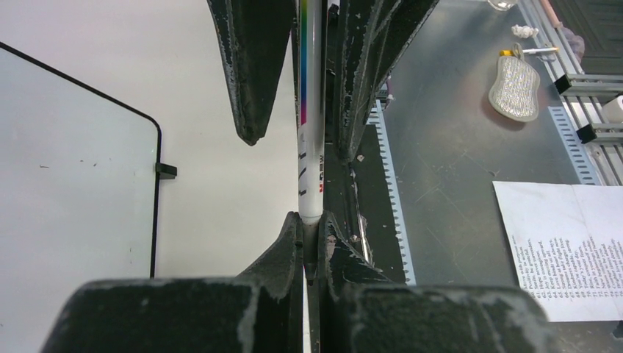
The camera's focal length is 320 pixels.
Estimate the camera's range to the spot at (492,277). 45.3 centimetres
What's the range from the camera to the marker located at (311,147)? 11.9 centimetres
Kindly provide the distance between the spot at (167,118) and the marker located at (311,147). 42.8 centimetres
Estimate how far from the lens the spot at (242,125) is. 11.0 centimetres
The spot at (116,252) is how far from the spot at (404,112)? 46.5 centimetres
